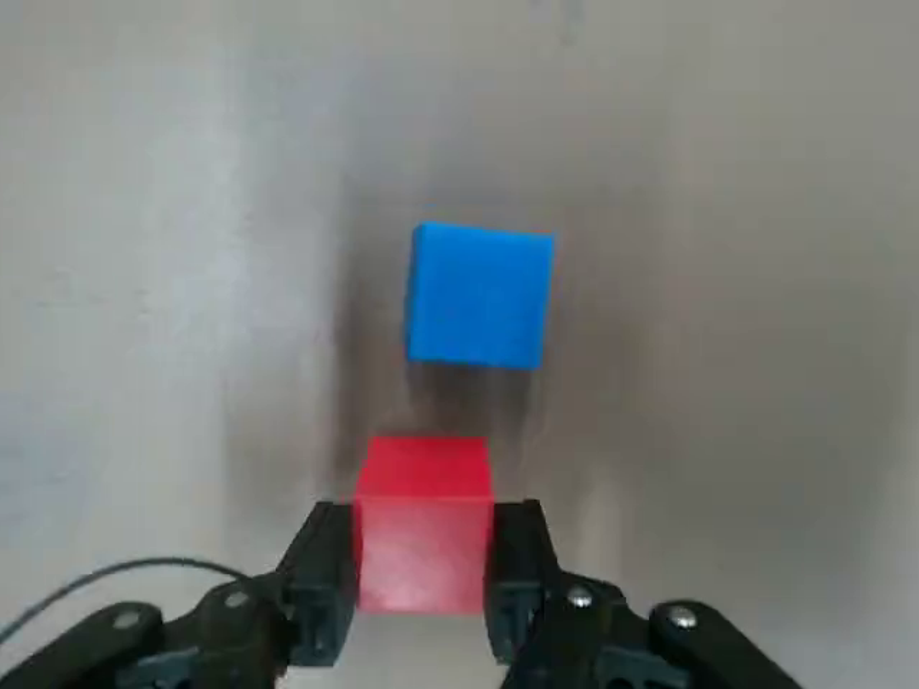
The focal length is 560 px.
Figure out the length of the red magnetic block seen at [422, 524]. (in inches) Lengthwise, the red magnetic block seen at [422, 524] comes in at around 1.8 in.
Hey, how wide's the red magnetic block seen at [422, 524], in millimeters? A gripper closing on the red magnetic block seen at [422, 524] needs an opening of about 31 mm.
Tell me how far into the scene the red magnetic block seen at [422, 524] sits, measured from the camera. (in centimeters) Relative to the camera, the red magnetic block seen at [422, 524] sits at a depth of 12.7 cm.
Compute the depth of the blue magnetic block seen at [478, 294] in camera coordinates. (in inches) The camera is separated from the blue magnetic block seen at [478, 294] by 5.5 in.
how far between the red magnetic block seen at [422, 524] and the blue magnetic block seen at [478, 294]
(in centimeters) Going straight from the red magnetic block seen at [422, 524] to the blue magnetic block seen at [478, 294] covers 5.7 cm.
